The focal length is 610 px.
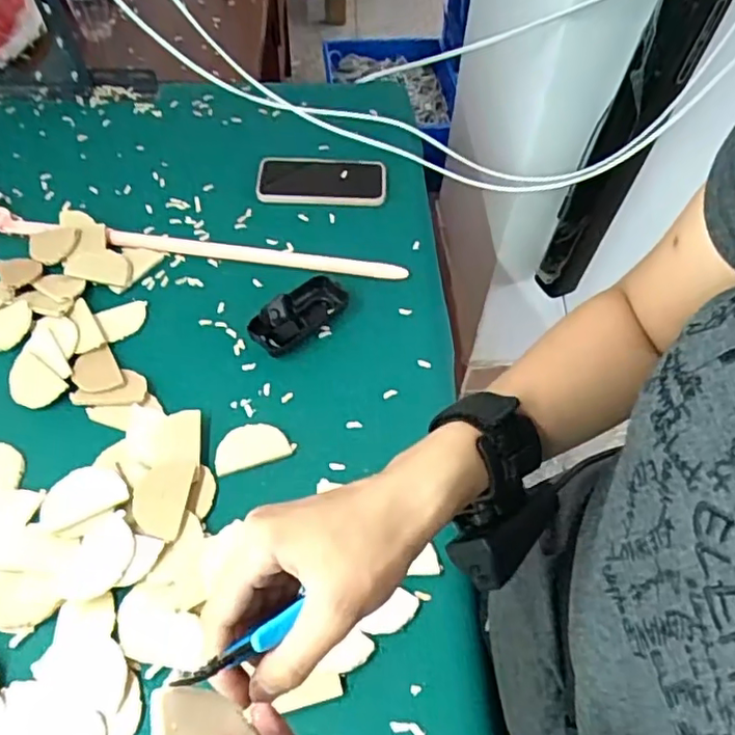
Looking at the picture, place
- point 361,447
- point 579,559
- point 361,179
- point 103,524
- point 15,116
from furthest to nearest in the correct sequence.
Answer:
point 15,116
point 361,179
point 361,447
point 103,524
point 579,559

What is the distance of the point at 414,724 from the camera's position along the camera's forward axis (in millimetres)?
447

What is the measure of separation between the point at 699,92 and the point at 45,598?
0.842 m

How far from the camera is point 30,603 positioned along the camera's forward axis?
0.481 m

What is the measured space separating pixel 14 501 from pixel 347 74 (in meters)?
1.652

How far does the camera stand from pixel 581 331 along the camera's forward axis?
34.2 cm

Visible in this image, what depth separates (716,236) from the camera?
0.271m

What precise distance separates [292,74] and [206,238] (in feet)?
5.386

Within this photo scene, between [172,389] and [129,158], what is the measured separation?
1.255 ft

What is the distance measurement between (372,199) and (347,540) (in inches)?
22.50

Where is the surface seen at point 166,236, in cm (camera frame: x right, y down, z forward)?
(-23.8, -15.5, 72.2)

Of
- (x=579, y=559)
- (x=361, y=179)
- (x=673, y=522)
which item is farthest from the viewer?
(x=361, y=179)

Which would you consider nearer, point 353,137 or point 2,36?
point 353,137

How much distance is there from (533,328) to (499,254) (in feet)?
0.704

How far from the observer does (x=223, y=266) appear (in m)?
0.706

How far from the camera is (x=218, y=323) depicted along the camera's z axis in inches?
25.86

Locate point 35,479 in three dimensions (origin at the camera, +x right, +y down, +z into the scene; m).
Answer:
(-0.301, 0.101, 0.554)

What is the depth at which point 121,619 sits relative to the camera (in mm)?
475

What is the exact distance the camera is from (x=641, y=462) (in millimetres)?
233

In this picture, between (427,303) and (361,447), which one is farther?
(427,303)

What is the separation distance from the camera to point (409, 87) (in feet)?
5.385

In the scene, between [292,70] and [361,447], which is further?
[292,70]

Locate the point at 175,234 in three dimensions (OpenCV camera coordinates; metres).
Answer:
(-0.228, -0.159, 0.726)
